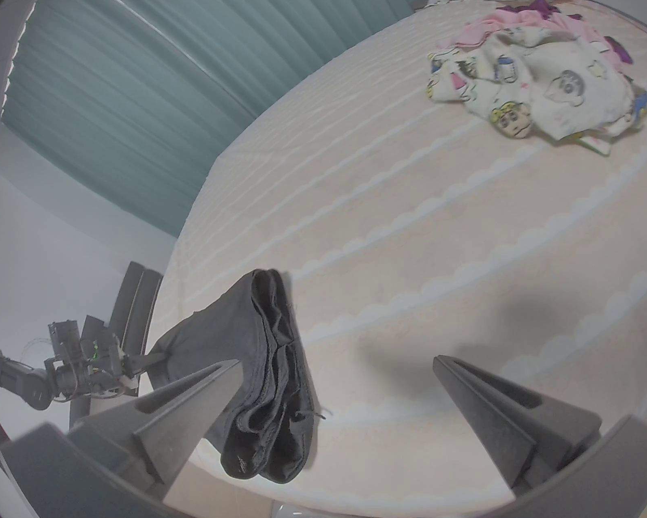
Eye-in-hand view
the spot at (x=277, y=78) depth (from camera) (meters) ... 1.124
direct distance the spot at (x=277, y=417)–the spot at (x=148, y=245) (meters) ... 2.417
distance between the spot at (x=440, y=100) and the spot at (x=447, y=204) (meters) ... 0.192
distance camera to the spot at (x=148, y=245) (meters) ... 1.795
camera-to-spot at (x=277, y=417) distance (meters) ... 0.163
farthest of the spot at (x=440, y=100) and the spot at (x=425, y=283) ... spot at (x=440, y=100)
